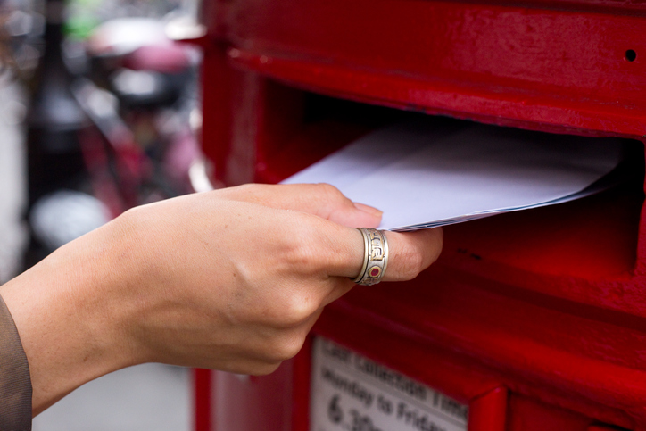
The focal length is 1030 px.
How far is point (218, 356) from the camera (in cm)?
39.9
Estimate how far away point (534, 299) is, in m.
0.383
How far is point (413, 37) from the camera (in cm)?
38.6
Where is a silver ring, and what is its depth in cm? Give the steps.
Pixel: (373, 257)
Opposite edges: (369, 285), (376, 229)
Size in the image = √((376 - 369)² + (285 - 229)²) = 56 px
Physical size ≈ 2.0 cm
Depth = focal length · physical size / size in the image = 1030 · 2.0 / 56 = 36.8 cm
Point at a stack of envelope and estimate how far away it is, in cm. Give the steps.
Pixel: (463, 171)
Opposite edges: (284, 182), (618, 163)
Size in the image = √((618 - 284)² + (182 - 163)²) = 335 px
Physical size ≈ 13.6 cm
Depth = focal length · physical size / size in the image = 1030 · 13.6 / 335 = 41.8 cm
